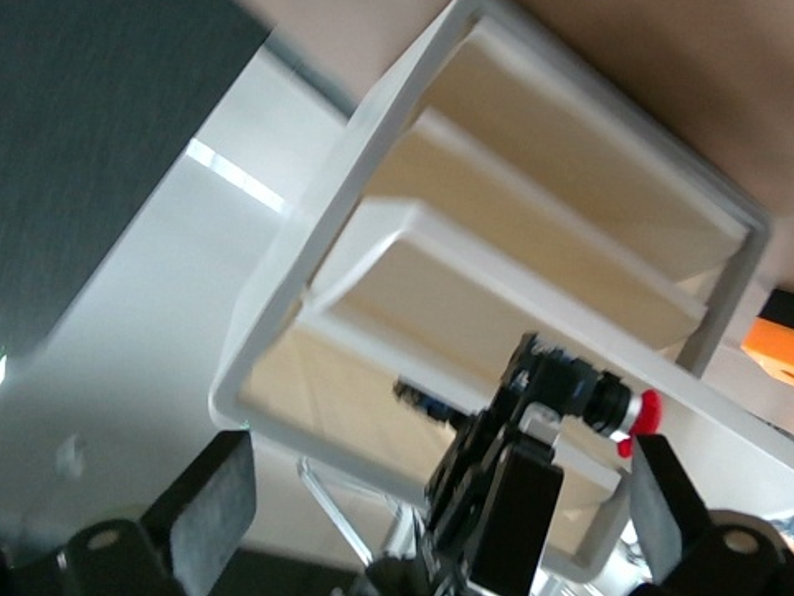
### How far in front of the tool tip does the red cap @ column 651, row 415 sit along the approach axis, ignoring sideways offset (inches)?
Approx. 6.3 in.

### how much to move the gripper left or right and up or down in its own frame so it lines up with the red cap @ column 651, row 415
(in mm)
You'd move 97 mm right and 50 mm down.

